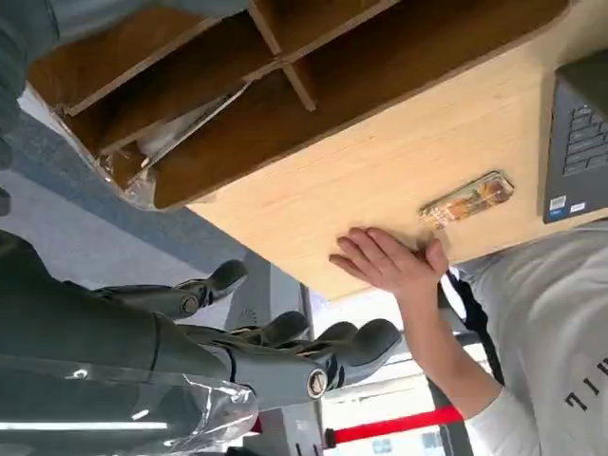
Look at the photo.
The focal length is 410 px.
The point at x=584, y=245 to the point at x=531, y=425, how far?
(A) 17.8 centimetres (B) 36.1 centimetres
B

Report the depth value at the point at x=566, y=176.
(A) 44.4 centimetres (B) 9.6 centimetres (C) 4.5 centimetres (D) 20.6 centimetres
A

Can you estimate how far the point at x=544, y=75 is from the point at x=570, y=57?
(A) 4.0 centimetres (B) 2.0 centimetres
B

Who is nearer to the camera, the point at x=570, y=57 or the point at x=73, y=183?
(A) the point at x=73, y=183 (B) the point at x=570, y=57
B

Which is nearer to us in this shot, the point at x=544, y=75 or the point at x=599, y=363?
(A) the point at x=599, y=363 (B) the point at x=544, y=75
B

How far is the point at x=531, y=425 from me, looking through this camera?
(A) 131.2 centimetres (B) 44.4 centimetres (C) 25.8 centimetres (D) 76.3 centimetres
D

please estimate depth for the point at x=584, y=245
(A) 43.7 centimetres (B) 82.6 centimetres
B

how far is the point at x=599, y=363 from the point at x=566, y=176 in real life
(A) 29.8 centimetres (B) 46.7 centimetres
B

